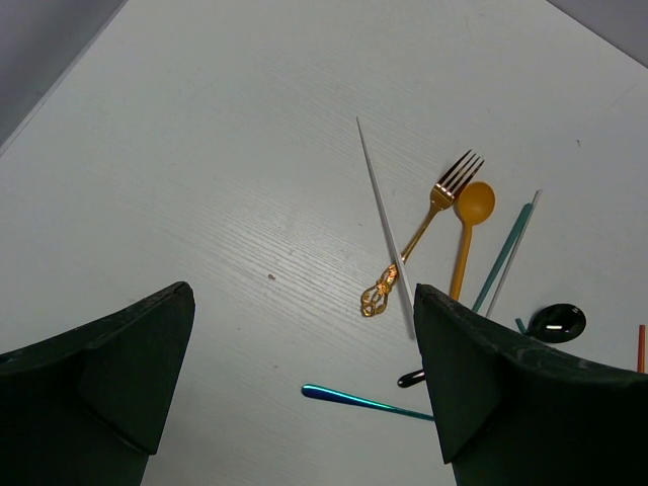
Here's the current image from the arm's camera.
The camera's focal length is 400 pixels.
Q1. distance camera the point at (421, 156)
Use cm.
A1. about 42.4 centimeters

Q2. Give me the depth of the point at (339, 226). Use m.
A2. about 0.389 meters

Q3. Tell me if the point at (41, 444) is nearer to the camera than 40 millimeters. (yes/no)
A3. no

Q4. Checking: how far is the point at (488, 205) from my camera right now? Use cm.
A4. about 41.8 centimeters

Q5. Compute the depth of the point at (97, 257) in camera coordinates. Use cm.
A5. about 33.6 centimeters

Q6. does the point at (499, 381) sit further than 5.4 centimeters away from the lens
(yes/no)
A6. yes

